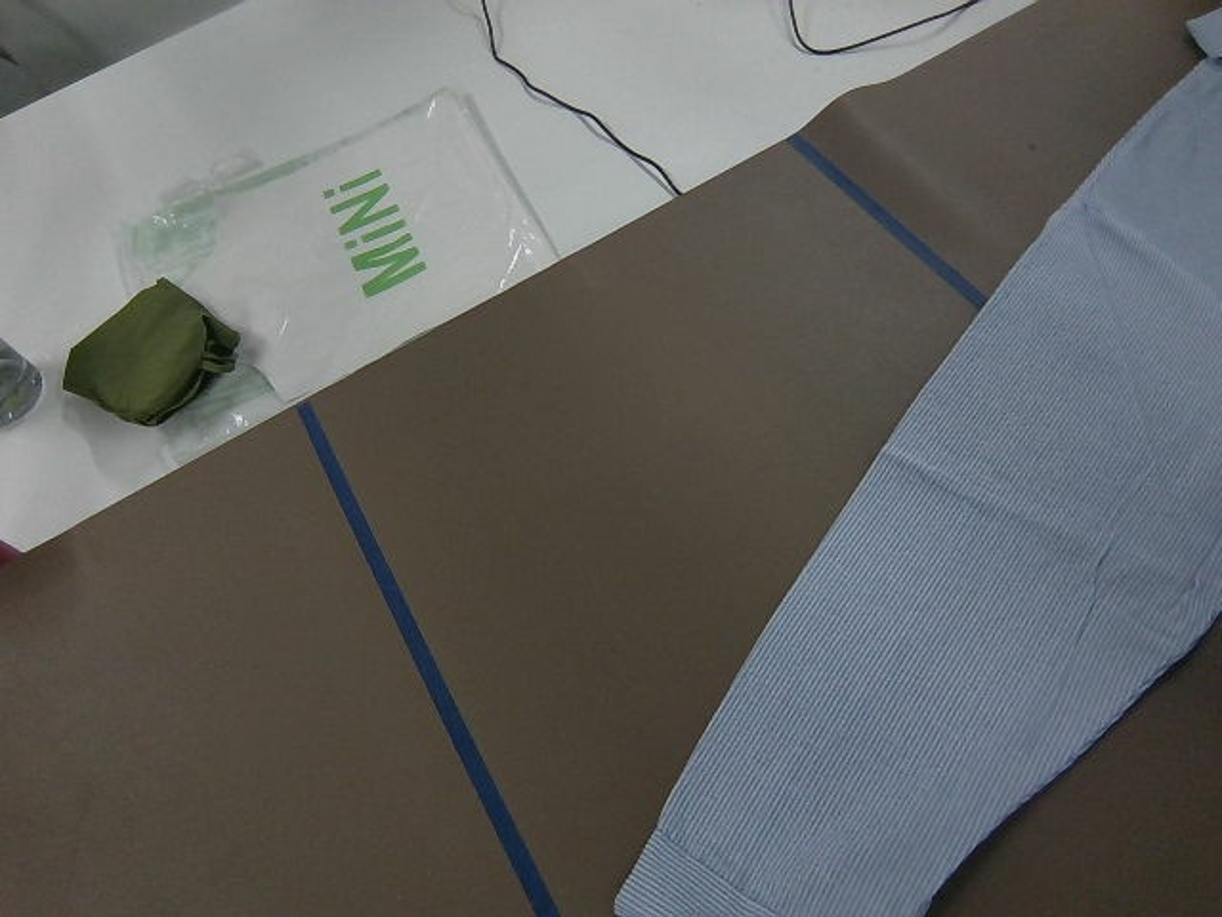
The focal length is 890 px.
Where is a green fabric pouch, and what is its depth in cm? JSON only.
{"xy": [149, 358], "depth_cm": 72.1}
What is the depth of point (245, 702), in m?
0.50
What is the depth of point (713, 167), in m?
0.80
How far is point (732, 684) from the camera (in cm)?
46.2
